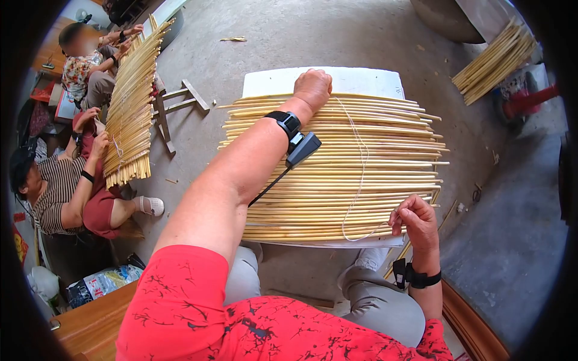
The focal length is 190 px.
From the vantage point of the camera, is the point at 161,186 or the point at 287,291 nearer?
the point at 287,291

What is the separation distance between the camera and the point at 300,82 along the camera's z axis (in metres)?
0.33

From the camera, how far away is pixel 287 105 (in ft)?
0.98

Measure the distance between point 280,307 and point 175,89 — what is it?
40.94 inches

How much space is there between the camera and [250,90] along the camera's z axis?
0.42m

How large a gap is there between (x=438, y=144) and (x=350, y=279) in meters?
0.46

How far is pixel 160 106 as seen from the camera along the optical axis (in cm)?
54.4

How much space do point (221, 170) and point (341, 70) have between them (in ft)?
1.20

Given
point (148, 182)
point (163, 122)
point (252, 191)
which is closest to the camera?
point (252, 191)

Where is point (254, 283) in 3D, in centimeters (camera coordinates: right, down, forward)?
(-6.3, 18.7, 28.6)

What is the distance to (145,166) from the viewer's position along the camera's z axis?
432 mm

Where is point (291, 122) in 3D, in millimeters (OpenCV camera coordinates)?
(2, -87, 282)

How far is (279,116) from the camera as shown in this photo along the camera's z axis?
282mm

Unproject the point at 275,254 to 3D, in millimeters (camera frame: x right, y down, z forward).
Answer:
(-57, 287, 656)

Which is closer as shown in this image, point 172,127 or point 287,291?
point 287,291

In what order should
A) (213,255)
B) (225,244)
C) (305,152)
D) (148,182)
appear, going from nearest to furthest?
1. (213,255)
2. (225,244)
3. (305,152)
4. (148,182)

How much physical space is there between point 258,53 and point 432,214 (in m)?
0.83

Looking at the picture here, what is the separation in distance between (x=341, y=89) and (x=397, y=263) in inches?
16.21

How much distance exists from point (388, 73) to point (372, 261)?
0.57 meters

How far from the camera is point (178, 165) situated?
0.74 meters

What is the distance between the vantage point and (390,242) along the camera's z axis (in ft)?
1.21

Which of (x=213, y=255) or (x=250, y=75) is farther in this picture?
(x=250, y=75)

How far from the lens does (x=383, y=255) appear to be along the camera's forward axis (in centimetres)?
55.8
